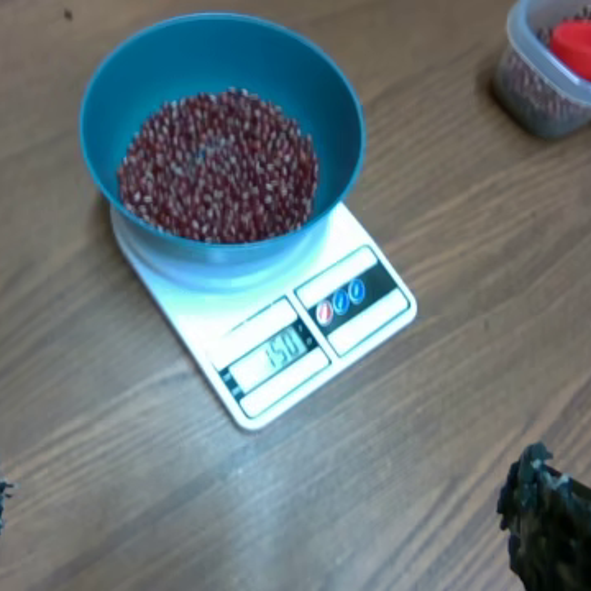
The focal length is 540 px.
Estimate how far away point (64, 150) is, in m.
0.412
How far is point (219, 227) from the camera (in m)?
0.341
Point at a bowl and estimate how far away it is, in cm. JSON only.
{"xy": [212, 51], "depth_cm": 35.6}
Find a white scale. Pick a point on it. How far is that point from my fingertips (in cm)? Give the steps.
Where the fingertips would meet: at (254, 486), depth ≈ 9.5 cm
White scale: at (278, 322), depth ≈ 35.5 cm
Forward = object depth - fingertip depth = 35.5 - 9.5 = 26.0 cm
Right of the fingertips ≈ 1.3 cm
Down from the fingertips ≈ -1.7 cm
Distance = sqrt(forward^2 + right^2 + down^2) = sqrt(26.0^2 + 1.3^2 + (-1.7)^2) = 26.1 cm
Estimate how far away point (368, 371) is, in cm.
37.1
